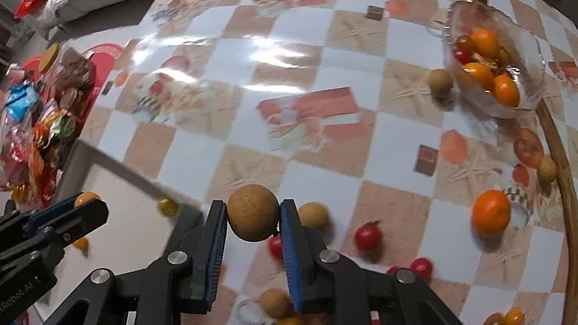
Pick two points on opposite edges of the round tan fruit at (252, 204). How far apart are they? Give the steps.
Physical size ≈ 2.7 cm
Edge pixels: (251, 183), (254, 241)
Size in the image = √((254 - 251)² + (241 - 183)²) = 58 px
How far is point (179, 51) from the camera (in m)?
0.324
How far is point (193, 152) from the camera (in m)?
0.262
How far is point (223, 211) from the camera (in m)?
0.111
